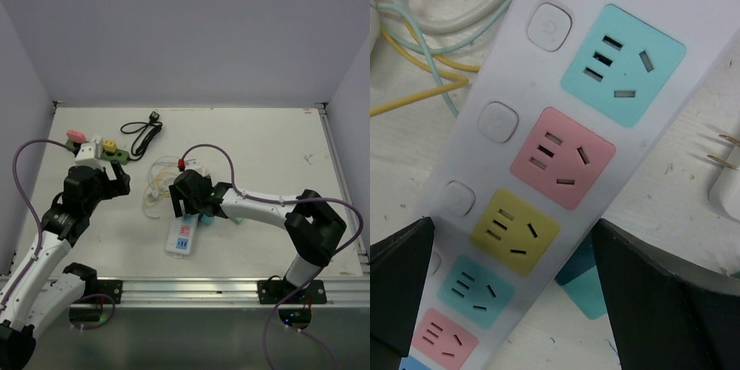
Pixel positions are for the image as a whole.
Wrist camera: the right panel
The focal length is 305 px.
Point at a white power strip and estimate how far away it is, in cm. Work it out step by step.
Pixel: (494, 124)
Edge pixels: (467, 102), (607, 206)
Apparent size = √((607 - 467)² + (206 - 102)²) = 174 px
Physical size ≈ 7.4 cm
Depth = focal length · physical size / apparent size = 305 · 7.4 / 174 = 13.0 cm
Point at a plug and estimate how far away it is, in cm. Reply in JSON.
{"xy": [736, 186], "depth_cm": 16.8}
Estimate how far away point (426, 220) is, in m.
0.141
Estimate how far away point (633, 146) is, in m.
0.120
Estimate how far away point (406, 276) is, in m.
0.113
